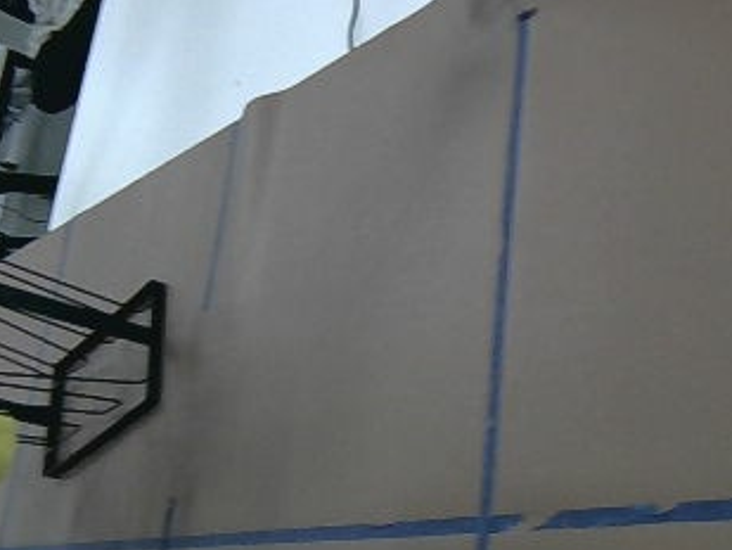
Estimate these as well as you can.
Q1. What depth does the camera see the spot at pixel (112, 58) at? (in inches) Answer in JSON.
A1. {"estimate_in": 71.7}

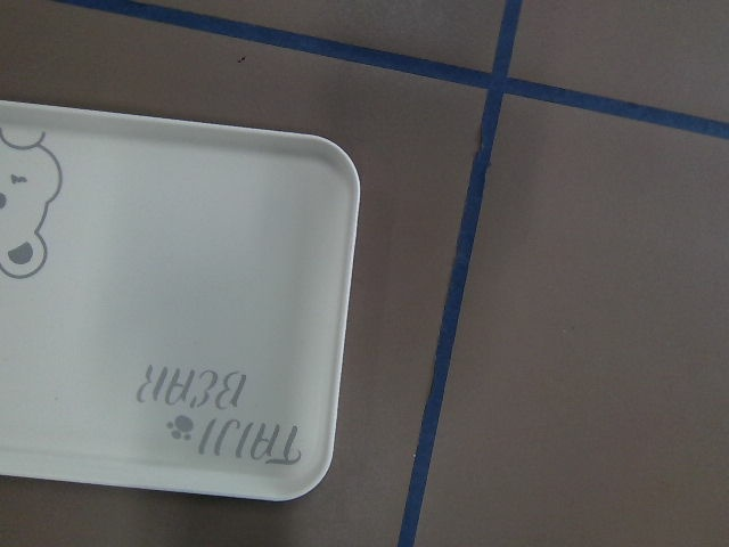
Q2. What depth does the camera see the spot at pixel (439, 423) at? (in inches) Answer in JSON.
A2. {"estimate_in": 13.2}

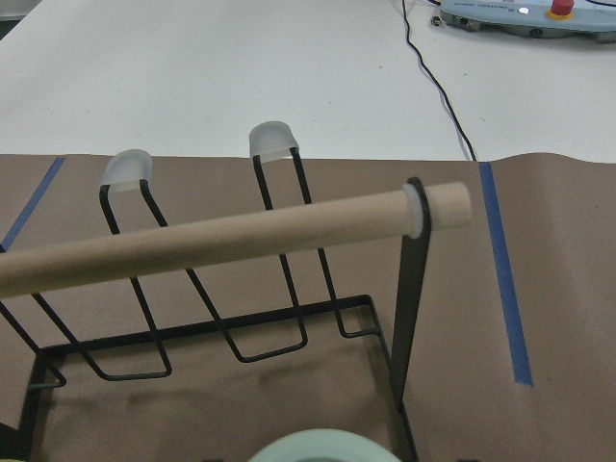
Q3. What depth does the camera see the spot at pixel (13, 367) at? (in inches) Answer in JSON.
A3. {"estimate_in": 12.0}

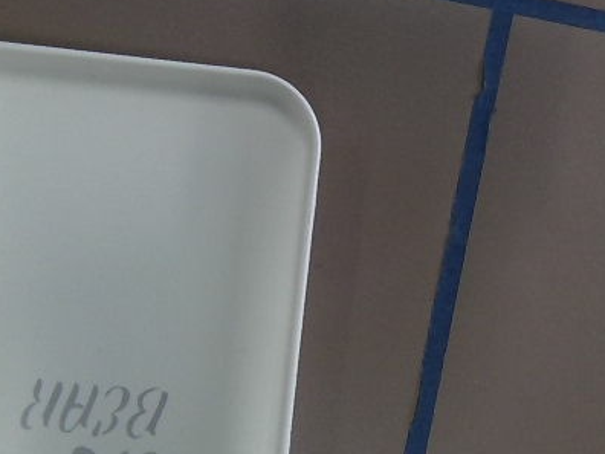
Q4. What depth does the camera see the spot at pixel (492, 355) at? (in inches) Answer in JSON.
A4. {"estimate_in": 13.0}

